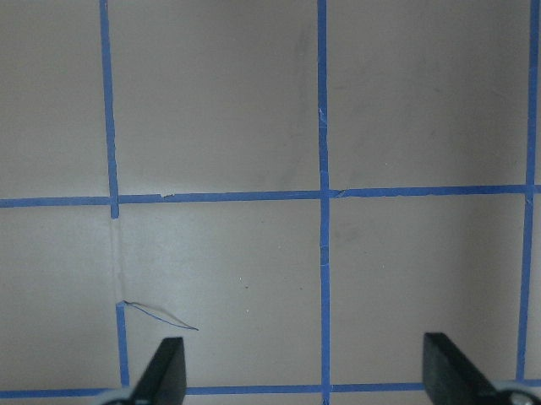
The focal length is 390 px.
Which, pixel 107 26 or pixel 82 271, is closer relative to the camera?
pixel 107 26

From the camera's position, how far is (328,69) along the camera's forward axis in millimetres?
441

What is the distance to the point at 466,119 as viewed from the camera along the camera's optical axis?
0.446 meters

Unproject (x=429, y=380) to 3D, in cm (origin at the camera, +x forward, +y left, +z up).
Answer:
(13.9, -5.6, -6.4)

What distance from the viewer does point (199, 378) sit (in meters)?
0.483

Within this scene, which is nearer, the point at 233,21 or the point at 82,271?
the point at 233,21

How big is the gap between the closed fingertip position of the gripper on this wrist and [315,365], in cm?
35.3

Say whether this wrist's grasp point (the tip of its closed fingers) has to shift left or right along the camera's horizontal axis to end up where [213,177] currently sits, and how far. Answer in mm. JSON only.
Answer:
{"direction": "left", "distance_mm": 80}

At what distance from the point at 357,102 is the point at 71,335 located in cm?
44.0

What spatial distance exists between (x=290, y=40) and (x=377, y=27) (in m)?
0.097

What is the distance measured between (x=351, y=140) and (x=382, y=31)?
4.88 inches

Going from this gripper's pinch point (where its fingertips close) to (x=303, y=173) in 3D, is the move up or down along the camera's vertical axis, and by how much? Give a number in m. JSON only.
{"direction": "up", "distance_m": 0.091}

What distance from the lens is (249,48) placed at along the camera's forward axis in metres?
0.439

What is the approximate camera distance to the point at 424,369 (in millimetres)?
145

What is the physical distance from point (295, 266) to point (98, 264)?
0.234 metres

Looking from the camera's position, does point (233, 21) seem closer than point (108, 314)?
Yes

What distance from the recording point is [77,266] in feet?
1.538

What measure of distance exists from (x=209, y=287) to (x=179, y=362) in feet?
1.104

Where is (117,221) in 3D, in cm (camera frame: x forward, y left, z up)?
(46.2, 18.2, -2.2)

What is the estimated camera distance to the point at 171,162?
17.87 inches

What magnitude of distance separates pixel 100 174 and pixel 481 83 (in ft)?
1.465

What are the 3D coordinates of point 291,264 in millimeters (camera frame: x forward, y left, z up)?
(466, -22, -74)

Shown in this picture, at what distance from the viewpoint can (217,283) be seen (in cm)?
47.0

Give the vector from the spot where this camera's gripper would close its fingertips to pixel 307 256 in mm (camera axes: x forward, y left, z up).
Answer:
(305, -30, -7)

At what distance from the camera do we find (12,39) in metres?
0.440
